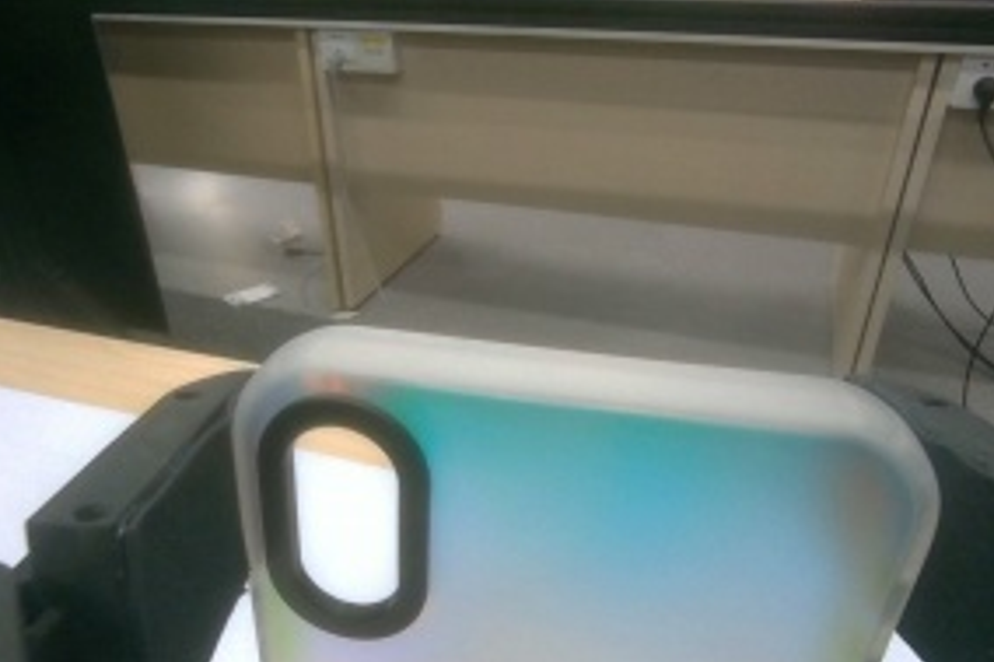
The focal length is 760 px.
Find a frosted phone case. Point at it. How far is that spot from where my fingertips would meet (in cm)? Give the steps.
Where the fingertips would meet: at (536, 406), depth ≈ 11.2 cm
Frosted phone case: at (670, 513), depth ≈ 7.7 cm
Forward = object depth - fingertip depth = 7.7 - 11.2 = -3.5 cm
Right of the fingertips ≈ 1.1 cm
Down from the fingertips ≈ 0.9 cm
Straight-line distance = √(forward² + right² + down²) = √((-3.5)² + 1.1² + 0.9²) = 3.8 cm
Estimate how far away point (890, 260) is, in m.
1.452
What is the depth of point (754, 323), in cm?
190.1
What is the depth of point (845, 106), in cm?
135.0
